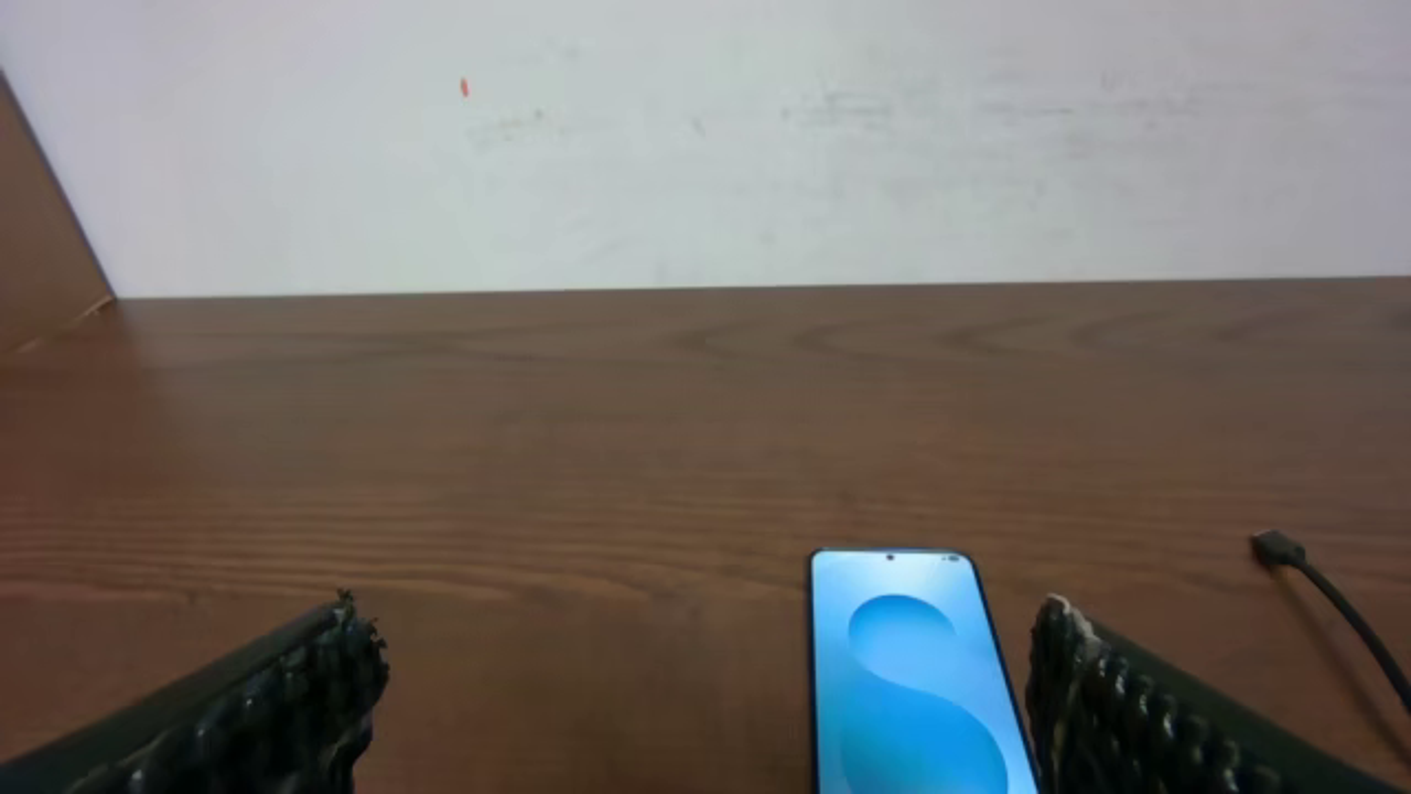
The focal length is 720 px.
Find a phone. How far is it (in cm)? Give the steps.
Location: (918, 731)
Edge pixels: (812, 671), (1006, 671)
Span in pixels = 1006 - 812 = 194 px
Real span ≈ 7.5 cm
Depth = focal length * real span / span in pixels = 720 * 7.5 / 194 = 27.8 cm
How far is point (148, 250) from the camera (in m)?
0.611
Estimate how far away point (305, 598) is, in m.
0.325
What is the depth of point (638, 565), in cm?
33.9
